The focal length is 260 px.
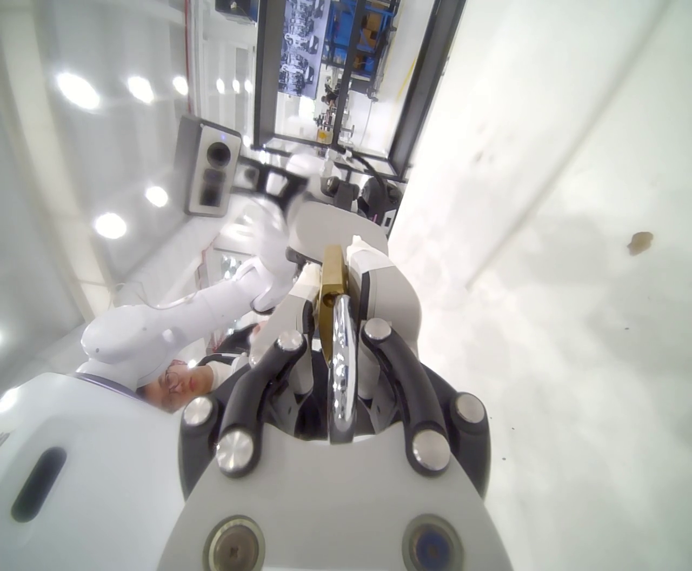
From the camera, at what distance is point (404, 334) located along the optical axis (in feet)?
0.325

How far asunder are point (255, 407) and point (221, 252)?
5705 mm

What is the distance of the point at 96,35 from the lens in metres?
2.399

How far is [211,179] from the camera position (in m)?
0.183

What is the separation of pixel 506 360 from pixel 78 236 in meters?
4.002

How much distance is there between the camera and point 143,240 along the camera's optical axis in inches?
149.39

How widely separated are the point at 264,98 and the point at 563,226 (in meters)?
1.339

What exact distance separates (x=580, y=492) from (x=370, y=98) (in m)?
4.015

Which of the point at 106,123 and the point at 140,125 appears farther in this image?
the point at 140,125

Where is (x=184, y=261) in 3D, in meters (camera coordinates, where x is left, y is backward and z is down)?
(2.647, -4.273, -0.181)

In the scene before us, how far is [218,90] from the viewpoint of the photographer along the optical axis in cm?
432.2

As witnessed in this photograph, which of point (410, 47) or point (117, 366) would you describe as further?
point (410, 47)

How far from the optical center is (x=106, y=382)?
343mm

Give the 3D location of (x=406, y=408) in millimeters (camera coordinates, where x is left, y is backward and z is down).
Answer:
(-16, -66, 35)

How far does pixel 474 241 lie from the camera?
28.3cm

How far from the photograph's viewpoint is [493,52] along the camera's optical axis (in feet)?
0.960

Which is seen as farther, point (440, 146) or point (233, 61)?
point (233, 61)

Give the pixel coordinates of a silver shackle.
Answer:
(343,368)
